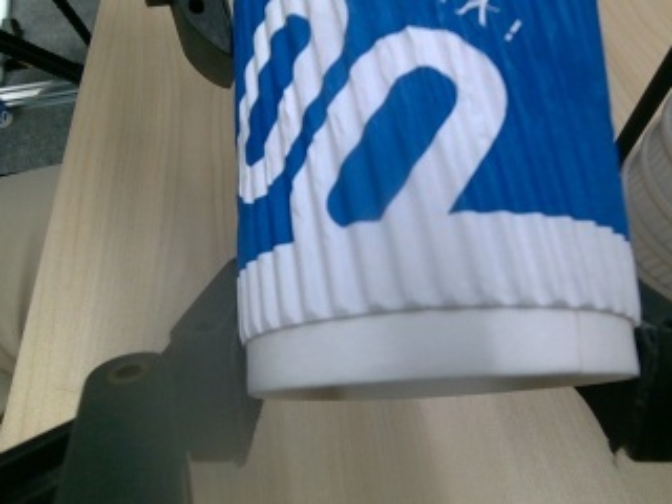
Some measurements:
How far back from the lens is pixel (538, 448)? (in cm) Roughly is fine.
16 cm
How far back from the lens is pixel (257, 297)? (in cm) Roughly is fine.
6 cm
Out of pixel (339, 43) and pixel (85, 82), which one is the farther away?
pixel (85, 82)
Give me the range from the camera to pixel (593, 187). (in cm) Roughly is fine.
6 cm
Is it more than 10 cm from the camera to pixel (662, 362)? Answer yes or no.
no
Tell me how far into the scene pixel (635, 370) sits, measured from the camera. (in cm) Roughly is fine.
6 cm
